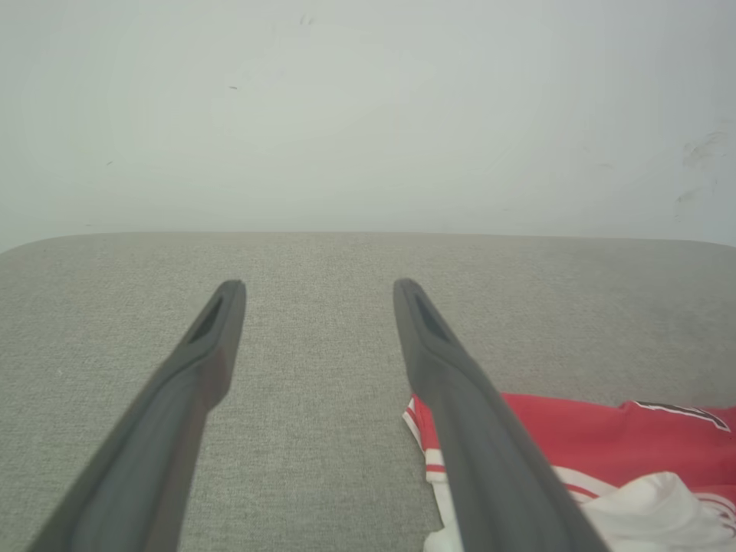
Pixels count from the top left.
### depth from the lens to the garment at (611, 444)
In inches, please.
9.6 inches

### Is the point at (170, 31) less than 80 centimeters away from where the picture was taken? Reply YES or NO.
YES

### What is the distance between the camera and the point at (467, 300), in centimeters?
37.2 centimeters

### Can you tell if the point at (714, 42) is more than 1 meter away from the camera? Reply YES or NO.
NO

